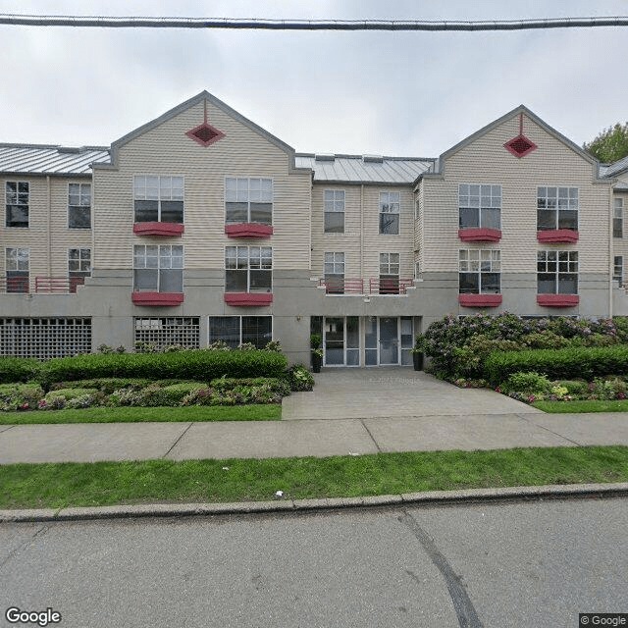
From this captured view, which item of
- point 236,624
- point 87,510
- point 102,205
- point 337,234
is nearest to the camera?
point 236,624

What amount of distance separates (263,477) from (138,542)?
1.71 meters

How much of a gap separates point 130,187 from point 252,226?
5.45 m

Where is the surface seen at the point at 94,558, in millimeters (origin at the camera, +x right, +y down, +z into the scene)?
(-2150, 2400, 3463)

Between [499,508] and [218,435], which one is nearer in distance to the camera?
[499,508]

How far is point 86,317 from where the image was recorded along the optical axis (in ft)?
47.6

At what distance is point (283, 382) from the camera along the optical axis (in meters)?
11.4

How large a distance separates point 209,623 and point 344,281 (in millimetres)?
15619

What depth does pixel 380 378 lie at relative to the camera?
45.7ft

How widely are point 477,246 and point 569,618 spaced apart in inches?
627

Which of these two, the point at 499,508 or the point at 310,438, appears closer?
the point at 499,508

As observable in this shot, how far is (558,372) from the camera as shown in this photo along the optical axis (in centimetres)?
1098

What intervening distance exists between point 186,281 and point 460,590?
14289 millimetres

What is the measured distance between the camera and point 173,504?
429 centimetres

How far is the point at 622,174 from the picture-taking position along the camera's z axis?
21.8 m

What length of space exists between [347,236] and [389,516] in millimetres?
14907

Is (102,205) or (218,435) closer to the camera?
(218,435)

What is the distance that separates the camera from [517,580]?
3.16m

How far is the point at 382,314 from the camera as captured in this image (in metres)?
15.6

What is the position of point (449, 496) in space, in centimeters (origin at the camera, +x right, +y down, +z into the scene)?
(173, 232, 450)

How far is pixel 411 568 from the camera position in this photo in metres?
3.32

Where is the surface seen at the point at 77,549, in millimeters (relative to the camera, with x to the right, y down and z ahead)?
(-2411, 2401, 3594)

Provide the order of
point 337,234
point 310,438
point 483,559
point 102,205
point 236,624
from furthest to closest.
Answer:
point 337,234 → point 102,205 → point 310,438 → point 483,559 → point 236,624
